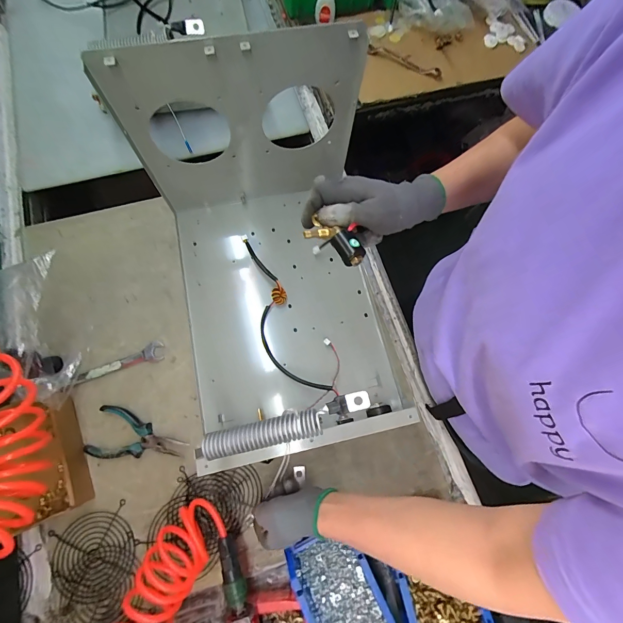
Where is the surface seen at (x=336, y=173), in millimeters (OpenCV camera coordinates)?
(46, -256, 604)

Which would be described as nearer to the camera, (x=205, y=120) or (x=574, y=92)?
(x=574, y=92)

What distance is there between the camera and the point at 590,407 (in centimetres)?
19.8

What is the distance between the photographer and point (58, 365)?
558mm

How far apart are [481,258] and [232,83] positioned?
1.188 feet

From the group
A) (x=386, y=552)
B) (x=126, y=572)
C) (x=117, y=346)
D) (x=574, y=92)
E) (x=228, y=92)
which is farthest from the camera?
(x=117, y=346)

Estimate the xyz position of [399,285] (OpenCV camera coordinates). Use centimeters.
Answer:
(26.6, -7.9, 98.7)

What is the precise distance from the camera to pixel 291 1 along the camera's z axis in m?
0.730

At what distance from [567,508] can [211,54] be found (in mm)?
542

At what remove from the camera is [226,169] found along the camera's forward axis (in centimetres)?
55.6

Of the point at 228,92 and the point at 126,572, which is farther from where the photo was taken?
the point at 126,572

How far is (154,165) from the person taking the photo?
20.16 inches

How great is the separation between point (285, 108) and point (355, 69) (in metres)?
0.320

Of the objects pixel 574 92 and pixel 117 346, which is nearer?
pixel 574 92

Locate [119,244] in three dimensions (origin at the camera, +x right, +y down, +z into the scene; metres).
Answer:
(-0.367, -0.128, 0.624)

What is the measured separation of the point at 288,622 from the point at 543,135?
0.626 metres

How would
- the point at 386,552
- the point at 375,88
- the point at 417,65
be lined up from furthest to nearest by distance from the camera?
the point at 375,88
the point at 417,65
the point at 386,552

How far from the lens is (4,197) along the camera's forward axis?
654 millimetres

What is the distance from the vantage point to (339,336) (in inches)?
22.74

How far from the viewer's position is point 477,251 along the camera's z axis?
1.003 feet

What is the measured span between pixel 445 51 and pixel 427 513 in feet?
3.110

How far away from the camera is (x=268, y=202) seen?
2.136ft

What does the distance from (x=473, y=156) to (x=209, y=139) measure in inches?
20.92
